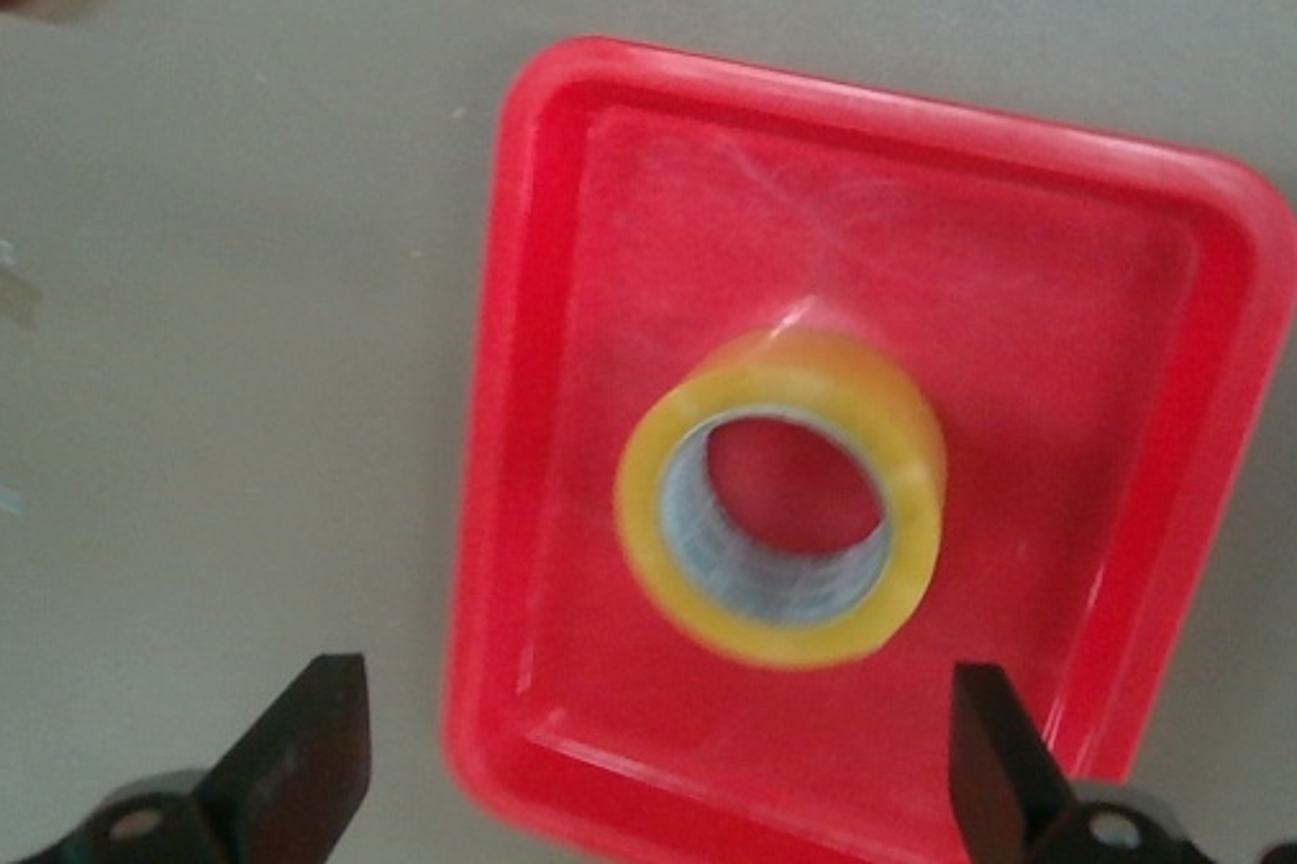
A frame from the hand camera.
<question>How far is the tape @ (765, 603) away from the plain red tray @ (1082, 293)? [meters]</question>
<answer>Best guess: 0.157 m.</answer>
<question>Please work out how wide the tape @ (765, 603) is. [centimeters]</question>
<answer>roughly 11.2 cm</answer>
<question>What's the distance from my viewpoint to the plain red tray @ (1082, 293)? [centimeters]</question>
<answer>33.8 cm or so.</answer>
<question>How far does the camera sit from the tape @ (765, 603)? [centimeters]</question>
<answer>35.9 cm from the camera.</answer>
